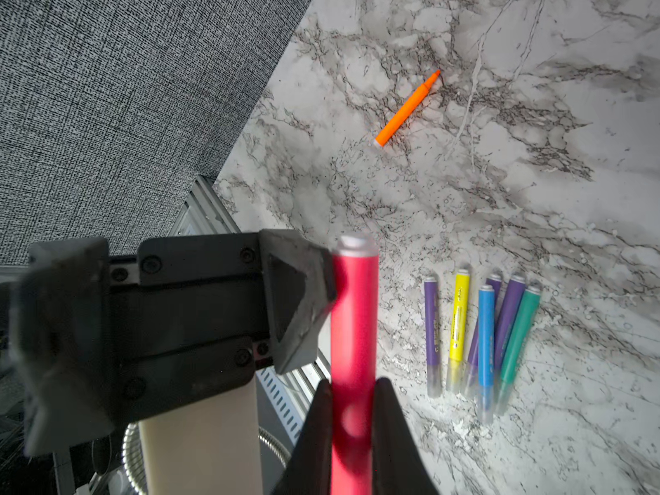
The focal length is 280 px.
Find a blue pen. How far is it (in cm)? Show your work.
Location: (484, 399)
Edge pixels: (484, 423), (486, 284)
Apparent span = sqrt((486 - 484)**2 + (423 - 284)**2) = 139 px
Real span ~ 14.3 cm
Distance from the camera = focal length * real span / apparent span = 280 * 14.3 / 139 = 28.8 cm
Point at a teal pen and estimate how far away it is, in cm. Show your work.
Location: (529, 305)
Edge pixels: (497, 406), (534, 285)
Apparent span = sqrt((534 - 497)**2 + (406 - 285)**2) = 127 px
Real span ~ 12.8 cm
Distance from the camera = focal length * real span / apparent span = 280 * 12.8 / 127 = 28.2 cm
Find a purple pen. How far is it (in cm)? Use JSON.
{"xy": [430, 284], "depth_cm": 34.9}
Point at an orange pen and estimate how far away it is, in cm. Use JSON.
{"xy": [424, 88], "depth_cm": 37.8}
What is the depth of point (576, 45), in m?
0.305
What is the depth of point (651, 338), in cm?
25.2
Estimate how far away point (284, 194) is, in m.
0.508
